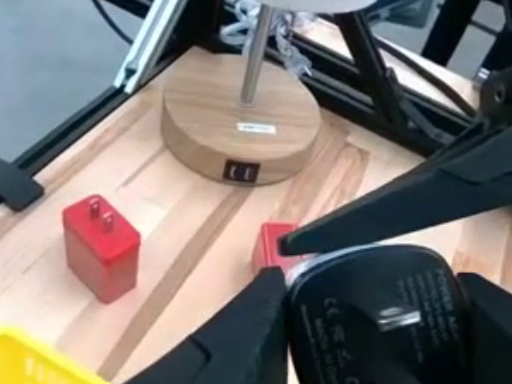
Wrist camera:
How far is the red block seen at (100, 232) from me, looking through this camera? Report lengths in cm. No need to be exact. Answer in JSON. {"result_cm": 34}
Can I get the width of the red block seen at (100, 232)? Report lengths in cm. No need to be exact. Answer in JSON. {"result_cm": 7}
